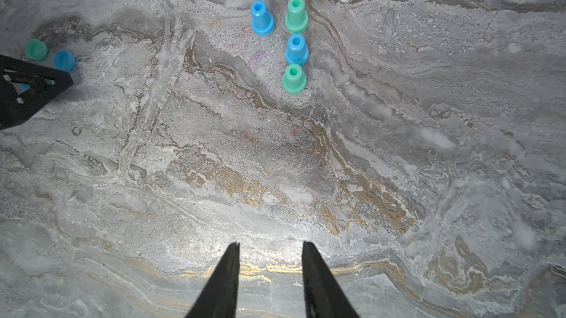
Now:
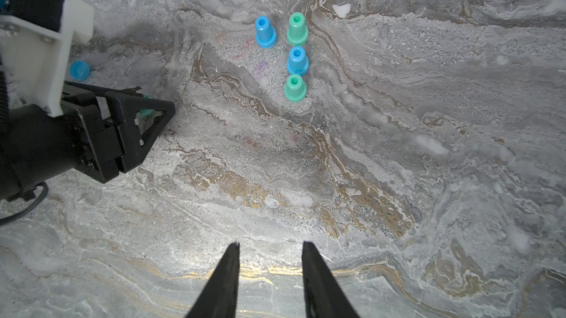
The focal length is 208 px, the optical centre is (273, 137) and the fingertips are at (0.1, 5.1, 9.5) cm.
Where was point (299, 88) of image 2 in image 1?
[298, 79]
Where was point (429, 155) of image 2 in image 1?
[434, 150]
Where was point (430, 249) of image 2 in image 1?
[433, 246]
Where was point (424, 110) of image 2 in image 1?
[430, 102]
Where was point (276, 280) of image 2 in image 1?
[275, 278]
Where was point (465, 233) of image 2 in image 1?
[470, 230]
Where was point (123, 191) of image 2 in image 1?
[115, 188]
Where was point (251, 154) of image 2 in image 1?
[248, 149]
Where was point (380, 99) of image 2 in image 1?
[384, 91]
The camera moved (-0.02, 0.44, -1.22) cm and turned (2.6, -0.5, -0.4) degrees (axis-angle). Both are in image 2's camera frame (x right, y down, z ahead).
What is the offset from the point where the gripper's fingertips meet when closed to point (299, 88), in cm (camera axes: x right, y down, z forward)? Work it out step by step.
Same point in image 1: (298, 79)
Lens distortion: small
Corrected for the turn = (298, 79) rotated by (-2.6, 0.5, 0.4) degrees = (300, 89)
Parallax in x = 300 - 299 = 1 px, too small to triangulate
Estimated depth ≈ 22.0 cm
Right of the camera ≈ 2.8 cm
Down from the camera ≈ -4.8 cm
From the fingertips = (right, down, depth) - fingertips = (2.8, -4.8, 22.0) - (0.1, 5.1, 9.5) = (2.7, -9.9, 12.5) cm
Is that point where the fingertips would close? no
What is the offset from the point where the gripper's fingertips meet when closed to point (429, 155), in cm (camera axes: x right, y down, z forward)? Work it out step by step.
Same point in image 1: (434, 150)
Lens distortion: small
Corrected for the turn = (434, 150) rotated by (-2.6, 0.5, 0.4) degrees = (437, 161)
Parallax in x = 437 - 429 = 8 px, too small to triangulate
Estimated depth ≈ 22.3 cm
Right of the camera = (x - centre x) · depth / focal length = (429 - 273) · 22.3 / 208 = 16.7 cm
Down from the camera = (y - centre y) · depth / focal length = (155 - 137) · 22.3 / 208 = 1.9 cm
From the fingertips = (right, down, depth) - fingertips = (16.7, 1.9, 22.3) - (0.1, 5.1, 9.5) = (16.6, -3.2, 12.8) cm
Is that point where the fingertips would close? no
